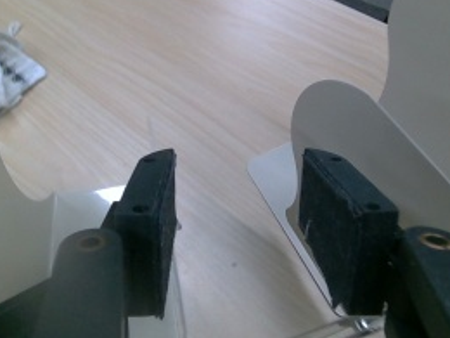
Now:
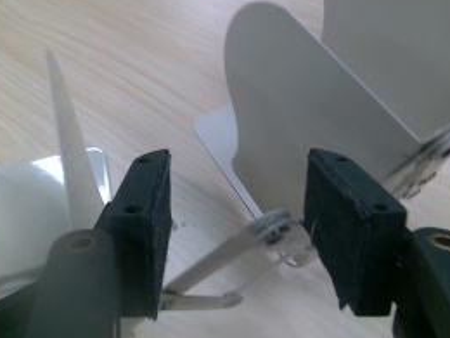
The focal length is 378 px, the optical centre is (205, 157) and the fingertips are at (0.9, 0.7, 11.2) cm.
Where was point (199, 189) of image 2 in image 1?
[250, 231]
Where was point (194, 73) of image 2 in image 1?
[249, 112]
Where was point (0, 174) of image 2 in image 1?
[63, 200]
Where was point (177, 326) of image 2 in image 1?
out of view
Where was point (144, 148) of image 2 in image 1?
[201, 185]
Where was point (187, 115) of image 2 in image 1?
[241, 154]
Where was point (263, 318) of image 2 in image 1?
out of view
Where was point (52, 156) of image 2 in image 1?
[111, 187]
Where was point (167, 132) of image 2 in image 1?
[221, 170]
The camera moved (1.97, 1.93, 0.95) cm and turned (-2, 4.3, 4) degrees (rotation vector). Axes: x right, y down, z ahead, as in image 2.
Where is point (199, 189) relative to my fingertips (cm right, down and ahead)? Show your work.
In image 1: (250, 231)
Lens distortion: small
Without the rotation = (250, 231) rotated by (2, -4.3, -4) degrees = (226, 215)
Shift in x = 226 - 199 = 27 px
Pixels from centre = 226 - 205 = 21 px
Depth = (focal length * move right - pixels from centre * move ahead) / shift = (378 * 1.97 - 21 * 0.95) / 27 = (744.66 - 19.95) / 27 = 724.71 / 27 = 26.8 cm
Right of the camera = (x - centre x) * depth / focal length = (199 - 205) * 26.8 / 378 = -0.4 cm
Down from the camera = (y - centre y) * depth / focal length = (189 - 157) * 26.8 / 378 = 2.3 cm
Offset = (right, down, depth) - fingertips = (-0.4, 2.3, 26.8) - (0.9, 0.7, 11.2) = (-1.3, 1.6, 15.6) cm
Between the fingers? no
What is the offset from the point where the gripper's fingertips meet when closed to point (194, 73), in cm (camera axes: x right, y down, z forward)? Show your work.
In image 1: (249, 112)
Lens distortion: small
Without the rotation = (249, 112) rotated by (2, -4.3, -4) degrees = (217, 97)
Shift in y = 97 - 73 = 24 px
Pixels from centre = 97 - 157 = -60 px
Depth = (focal length * move down - pixels from centre * move ahead) / shift = (378 * 1.93 - (-60) * 0.95) / 24 = (729.54 - (-57)) / 24 = 786.54 / 24 = 32.8 cm
Right of the camera = (x - centre x) * depth / focal length = (194 - 205) * 32.8 / 378 = -1.0 cm
Down from the camera = (y - centre y) * depth / focal length = (73 - 157) * 32.8 / 378 = -7.3 cm
Offset = (right, down, depth) - fingertips = (-1.0, -7.3, 32.8) - (0.9, 0.7, 11.2) = (-1.9, -8.0, 21.6) cm
Between the fingers? no
